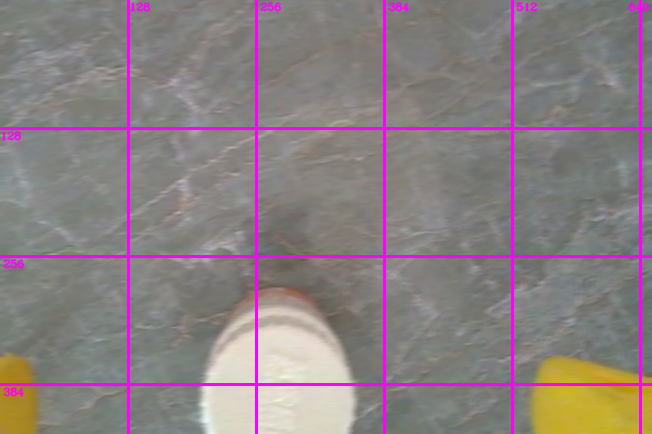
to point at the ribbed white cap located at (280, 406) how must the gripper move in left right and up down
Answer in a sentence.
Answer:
Translate 1 millimeter to the left and 40 millimeters down.
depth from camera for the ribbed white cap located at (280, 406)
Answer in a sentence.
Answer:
I'd estimate 138 millimeters.
